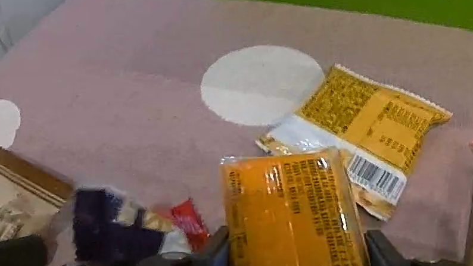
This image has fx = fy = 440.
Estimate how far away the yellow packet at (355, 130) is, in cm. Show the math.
True span: about 5.7 cm
Edges: (307, 101), (412, 164)
Apparent span = sqrt((412 - 307)^2 + (164 - 101)^2) = 122 px
Distance from the camera = focal length * true span / apparent span = 440 * 5.7 / 122 = 20.6 cm
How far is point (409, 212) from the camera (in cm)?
17.9
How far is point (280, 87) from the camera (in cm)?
23.8
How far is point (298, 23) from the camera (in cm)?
28.0
